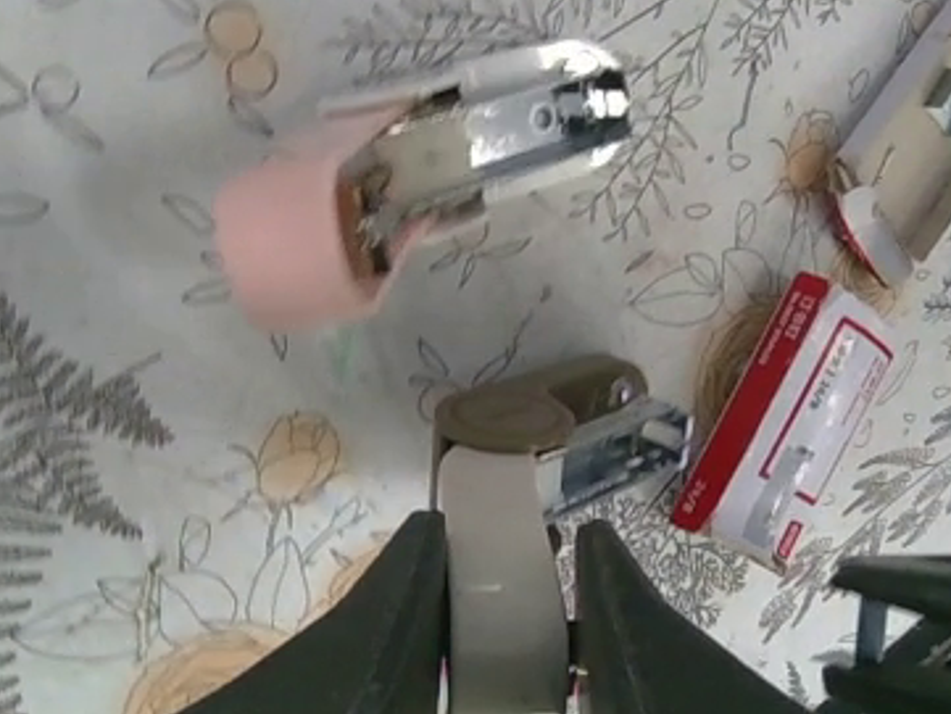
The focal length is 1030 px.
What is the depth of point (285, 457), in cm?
20.3
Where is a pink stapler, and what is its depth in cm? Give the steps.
Location: (407, 162)
Opposite edges: (370, 89), (458, 227)
Size in pixels = √((458 - 370)² + (227 - 89)²) = 164 px
Real size ≈ 2.9 cm
Distance from the camera = focal length · real size / size in pixels = 1030 · 2.9 / 164 = 18.2 cm
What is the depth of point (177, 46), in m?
0.175
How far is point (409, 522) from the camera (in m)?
0.136
